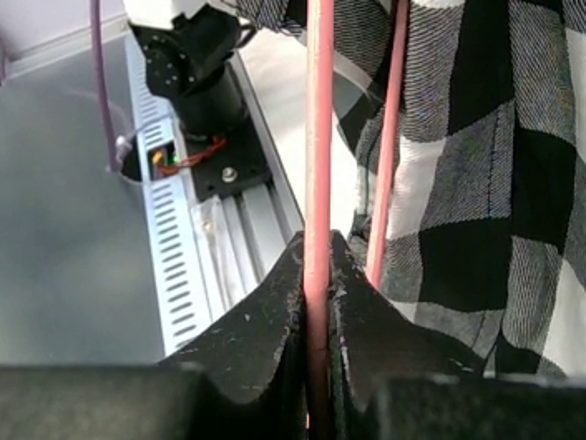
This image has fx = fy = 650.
The surface at (302, 73) and the surface at (581, 273) differ in depth, and the closer of them is the surface at (581, 273).
The surface at (566, 249) and the surface at (14, 246) differ in depth, and the closer of them is the surface at (566, 249).
The surface at (112, 218) and the surface at (382, 2) differ in depth, and the closer of them is the surface at (382, 2).
Taking depth into account, the surface at (566, 249) and the surface at (112, 218) are 0.483m apart.
